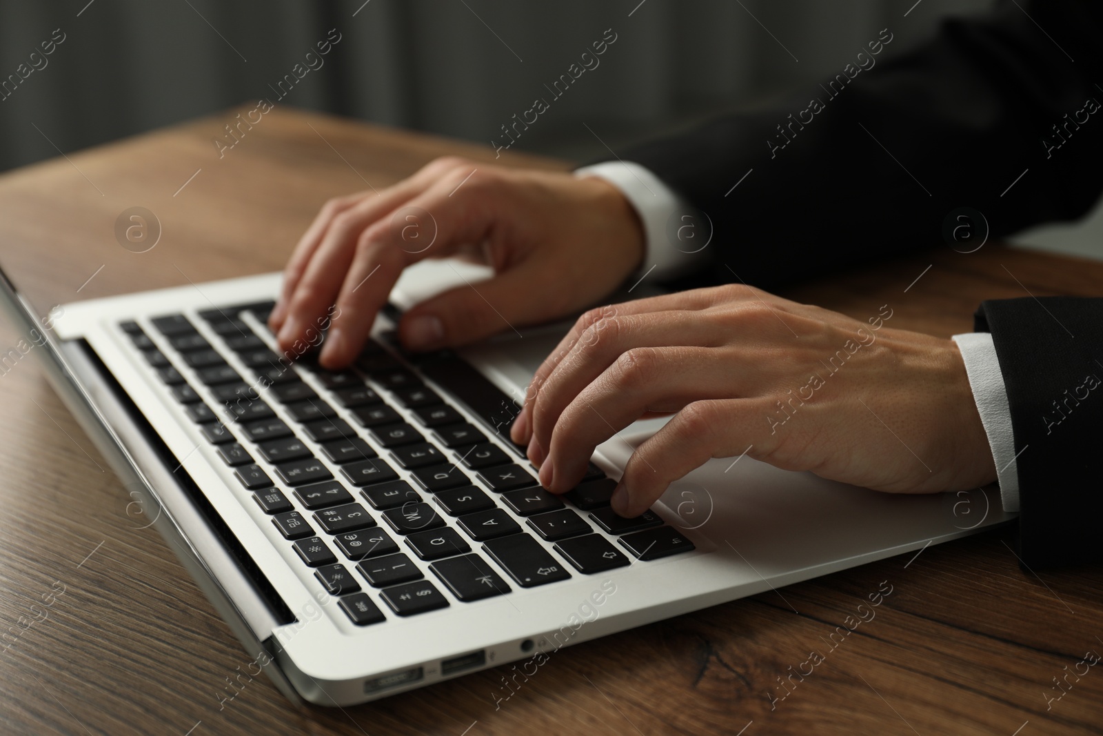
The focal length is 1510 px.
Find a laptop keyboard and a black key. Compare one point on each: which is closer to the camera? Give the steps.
Laptop keyboard: at (389, 470), depth ≈ 49.4 cm
Black key: at (525, 561), depth ≈ 44.3 cm
Depths: 44.3 < 49.4
Closer to the camera: black key
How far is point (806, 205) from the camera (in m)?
0.690
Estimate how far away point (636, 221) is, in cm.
68.9
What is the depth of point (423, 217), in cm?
62.5
